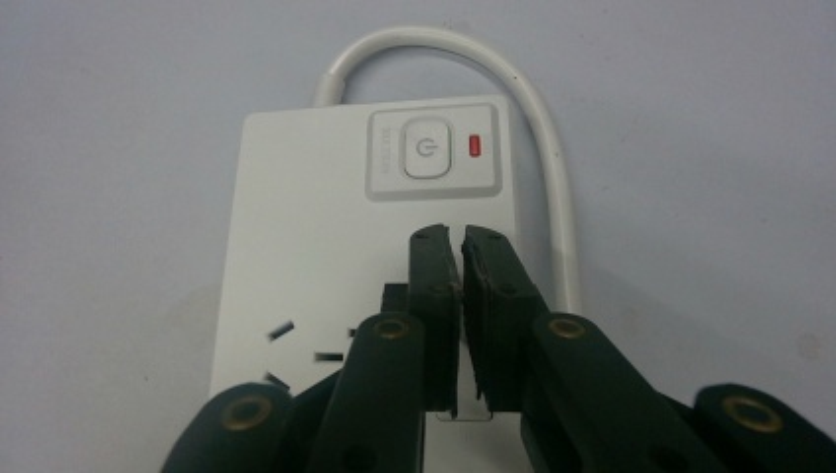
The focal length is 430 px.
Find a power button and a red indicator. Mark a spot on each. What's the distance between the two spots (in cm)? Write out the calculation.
Power button: pixel (424, 131), depth ≈ 12.6 cm
Red indicator: pixel (474, 142), depth ≈ 12.2 cm
Offset in the image plane ≈ 1.5 cm
Depth offset = 12.6 - 12.2 = 0.4 cm
Total distance = √(offset in the image plane² + depth offset²) = √(1.5² + 0.4²) = 1.6 cm
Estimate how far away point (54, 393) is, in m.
0.151
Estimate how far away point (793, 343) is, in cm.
12.0
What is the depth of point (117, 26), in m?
0.194
